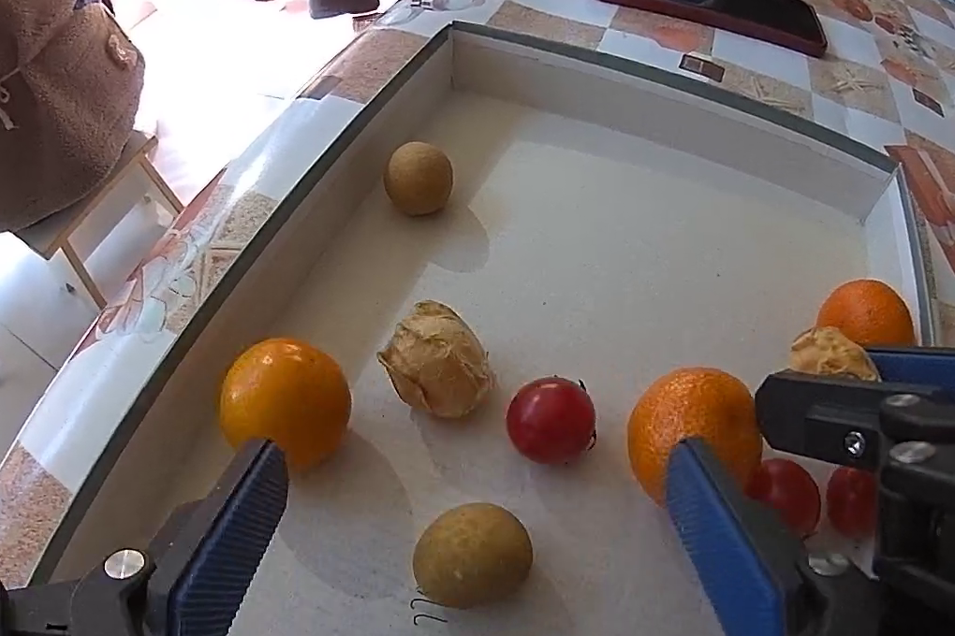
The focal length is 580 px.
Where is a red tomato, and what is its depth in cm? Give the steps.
Position in the image: (548, 422)
Opposite edges: (506, 420), (595, 420)
Size in the image = 595 - 506 = 89 px
Physical size: about 2.3 cm
Depth = focal length * physical size / size in the image = 580 * 2.3 / 89 = 15.0 cm
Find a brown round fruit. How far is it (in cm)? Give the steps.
Position in the image: (418, 172)
Opposite edges: (418, 141), (418, 215)
Size in the image = 215 - 141 = 74 px
Physical size: about 2.6 cm
Depth = focal length * physical size / size in the image = 580 * 2.6 / 74 = 20.4 cm
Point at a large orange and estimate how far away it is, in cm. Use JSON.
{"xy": [283, 392], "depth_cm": 13.4}
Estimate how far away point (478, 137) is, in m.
0.236
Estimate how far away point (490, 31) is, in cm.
23.0
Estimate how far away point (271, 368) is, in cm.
13.6
